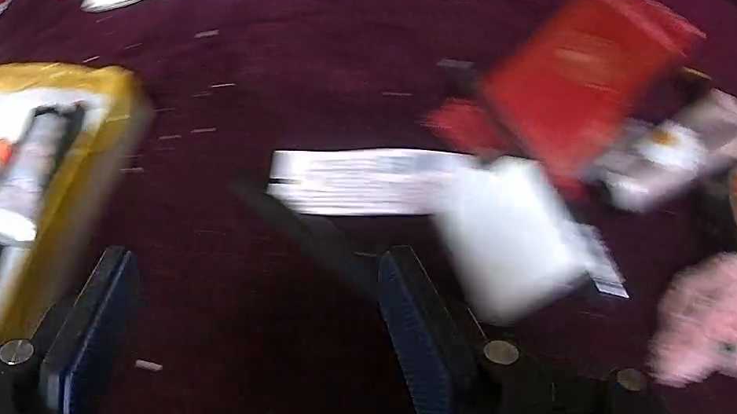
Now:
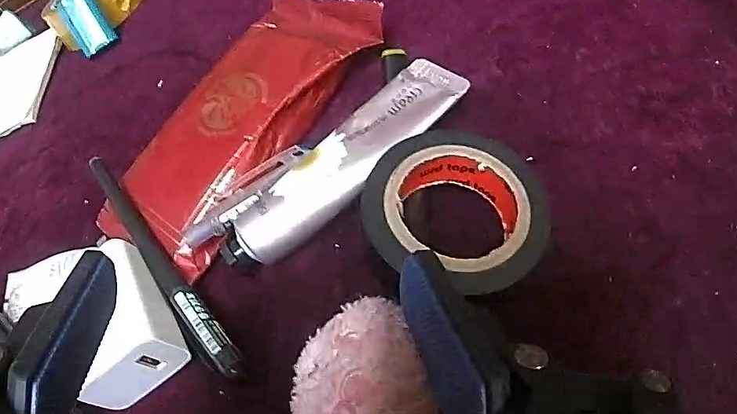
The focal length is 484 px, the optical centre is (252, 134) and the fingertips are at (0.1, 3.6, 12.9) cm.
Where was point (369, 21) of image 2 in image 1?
[683, 40]
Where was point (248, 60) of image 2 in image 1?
[596, 28]
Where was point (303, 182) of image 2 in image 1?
[675, 160]
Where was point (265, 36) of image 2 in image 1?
[603, 9]
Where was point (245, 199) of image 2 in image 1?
[619, 153]
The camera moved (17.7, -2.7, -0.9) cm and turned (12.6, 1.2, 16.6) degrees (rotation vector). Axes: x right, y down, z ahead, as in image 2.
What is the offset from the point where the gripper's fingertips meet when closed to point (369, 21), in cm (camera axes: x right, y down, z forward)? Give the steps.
In image 1: (683, 40)
Lens distortion: too large to triangulate
Depth ≈ 23.3 cm
Right of the camera ≈ 5.8 cm
Down from the camera ≈ -5.6 cm
Offset = (right, down, depth) - fingertips = (5.8, -5.6, 23.3) - (0.1, 3.6, 12.9) = (5.7, -9.2, 10.4) cm
Between the fingers? no
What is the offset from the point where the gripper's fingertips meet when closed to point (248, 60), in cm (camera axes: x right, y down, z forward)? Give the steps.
In image 1: (596, 28)
Lens distortion: too large to triangulate
Depth ≈ 25.0 cm
Right of the camera = (x - centre x) · depth / focal length = (248 - 252) · 25.0 / 484 = -0.2 cm
Down from the camera = (y - centre y) · depth / focal length = (60 - 134) · 25.0 / 484 = -3.8 cm
Offset = (right, down, depth) - fingertips = (-0.2, -3.8, 25.0) - (0.1, 3.6, 12.9) = (-0.3, -7.4, 12.1) cm
Between the fingers? no
